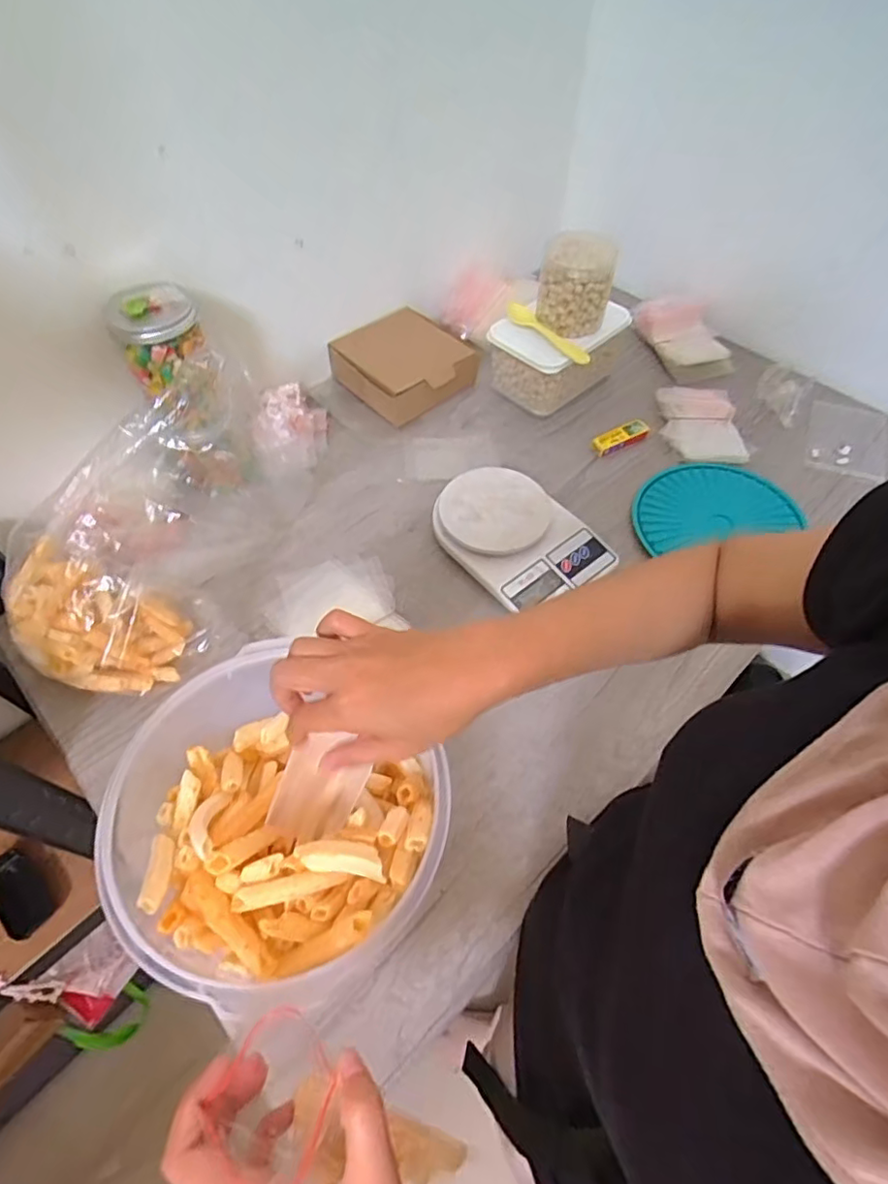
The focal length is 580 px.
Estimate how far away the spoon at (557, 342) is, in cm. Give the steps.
Edges: (507, 306), (590, 362)
Physical span parallel to the image plane ≈ 14.0 cm
Apparent span = √((590 - 507)² + (362 - 306)²) = 100 px
Distance from the camera = focal length × physical span / apparent span = 580 × 14.0 / 100 = 81.2 cm
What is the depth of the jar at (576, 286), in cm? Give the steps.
Edges: (576, 232), (576, 339)
Physical span parallel to the image plane ≈ 14.7 cm
Apparent span = 339 - 232 = 107 px
Distance from the camera = focal length × physical span / apparent span = 580 × 14.7 / 107 = 79.7 cm
